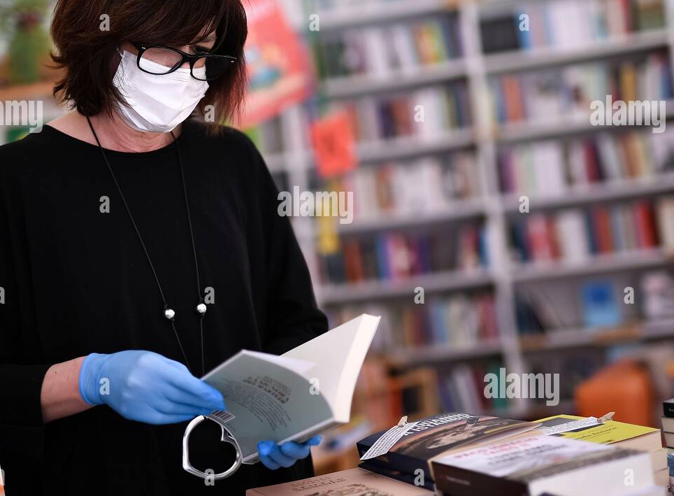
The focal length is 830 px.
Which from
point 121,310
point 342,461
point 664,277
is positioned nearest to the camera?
point 121,310

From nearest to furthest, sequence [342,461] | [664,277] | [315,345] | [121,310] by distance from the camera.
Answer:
[315,345], [121,310], [342,461], [664,277]

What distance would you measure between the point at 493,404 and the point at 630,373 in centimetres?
118

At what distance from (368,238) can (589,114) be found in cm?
150

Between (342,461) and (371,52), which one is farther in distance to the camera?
(371,52)

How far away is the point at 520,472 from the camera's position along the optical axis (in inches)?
35.0

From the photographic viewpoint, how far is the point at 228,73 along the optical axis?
1462 mm

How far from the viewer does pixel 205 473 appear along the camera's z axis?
4.21 ft

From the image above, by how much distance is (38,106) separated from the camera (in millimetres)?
3579

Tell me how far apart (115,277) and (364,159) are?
381 cm

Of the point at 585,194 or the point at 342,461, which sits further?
the point at 585,194

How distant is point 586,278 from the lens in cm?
505

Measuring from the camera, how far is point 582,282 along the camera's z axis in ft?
16.5

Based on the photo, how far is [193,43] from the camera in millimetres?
1294

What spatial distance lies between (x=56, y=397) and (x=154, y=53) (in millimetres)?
556

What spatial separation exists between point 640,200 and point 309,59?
2154 mm

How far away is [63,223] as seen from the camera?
1259 mm

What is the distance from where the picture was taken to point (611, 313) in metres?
4.89

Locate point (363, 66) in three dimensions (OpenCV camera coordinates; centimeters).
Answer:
(16, -109, 495)

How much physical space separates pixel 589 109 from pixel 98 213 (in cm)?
403

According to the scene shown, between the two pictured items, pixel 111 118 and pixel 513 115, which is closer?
pixel 111 118

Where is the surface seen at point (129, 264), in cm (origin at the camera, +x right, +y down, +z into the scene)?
(-33, 3, 129)

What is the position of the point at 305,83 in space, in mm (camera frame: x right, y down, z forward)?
(-186, -957, 4794)
